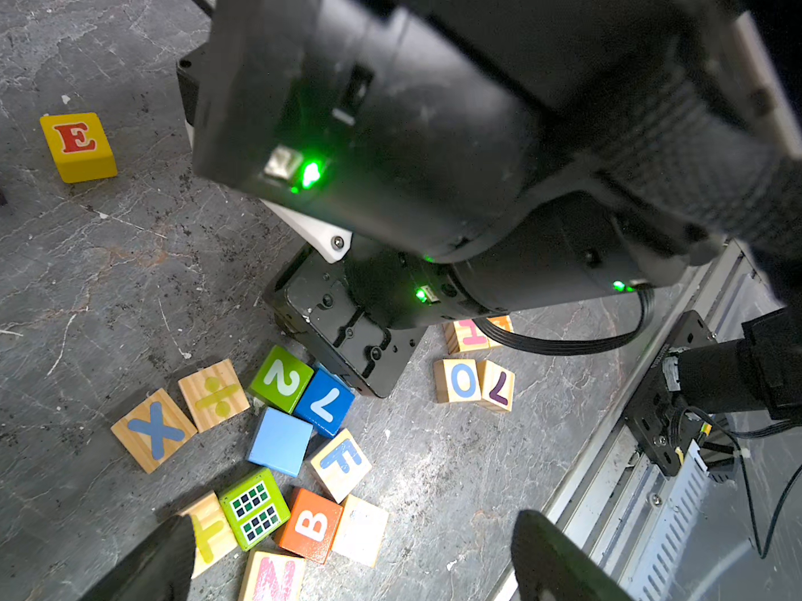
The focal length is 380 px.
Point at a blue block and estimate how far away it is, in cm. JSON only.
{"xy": [282, 439], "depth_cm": 22.1}
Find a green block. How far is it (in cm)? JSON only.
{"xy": [255, 507], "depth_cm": 20.2}
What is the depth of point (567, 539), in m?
0.081
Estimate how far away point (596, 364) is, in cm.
36.8
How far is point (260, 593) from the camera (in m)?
0.197
